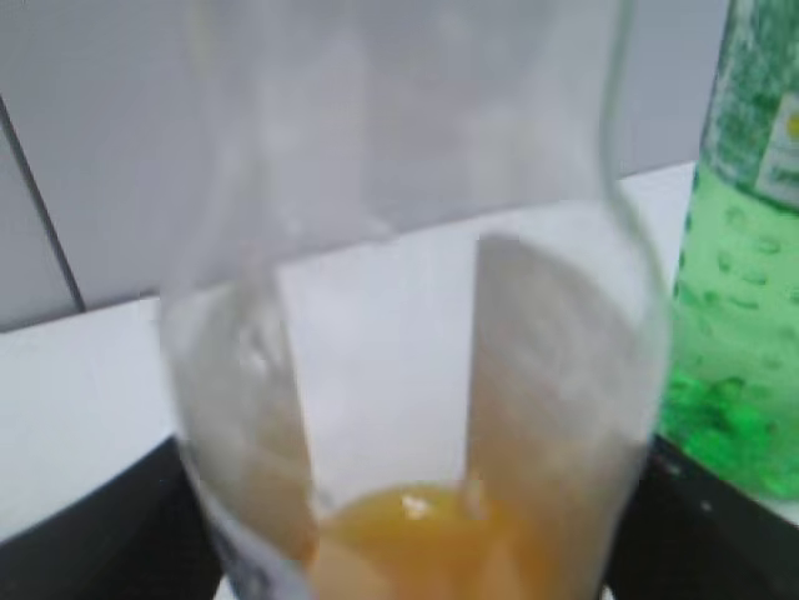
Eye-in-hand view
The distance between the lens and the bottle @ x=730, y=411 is 184 millimeters.
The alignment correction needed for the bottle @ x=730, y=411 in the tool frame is 95 millimeters right and 27 millimeters down.
